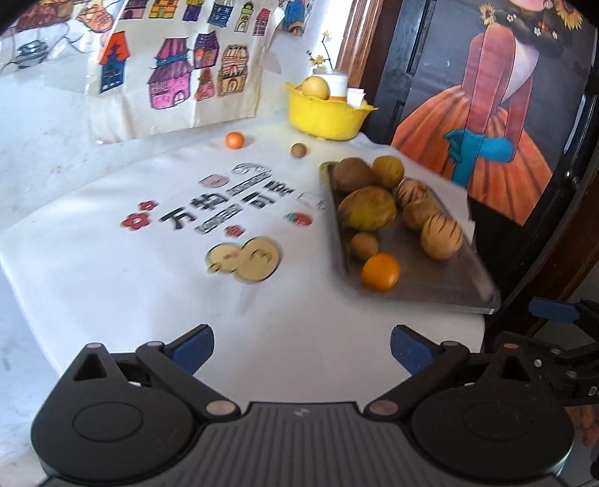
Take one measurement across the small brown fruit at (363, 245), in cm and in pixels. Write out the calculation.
Actual span ≈ 2.8 cm
Edges: (354, 254), (374, 236)
Span in pixels = √((374 − 354)² + (254 − 236)²) = 27 px
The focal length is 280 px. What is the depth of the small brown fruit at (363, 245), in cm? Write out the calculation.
Depth = focal length × actual span / span in pixels = 280 × 2.8 / 27 = 29.0 cm
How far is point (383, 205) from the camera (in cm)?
28.9
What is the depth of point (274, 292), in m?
0.222
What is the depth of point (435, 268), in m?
0.296
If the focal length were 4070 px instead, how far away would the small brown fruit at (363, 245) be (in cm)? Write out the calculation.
Depth = focal length × actual span / span in pixels = 4070 × 2.8 / 27 = 422.1 cm
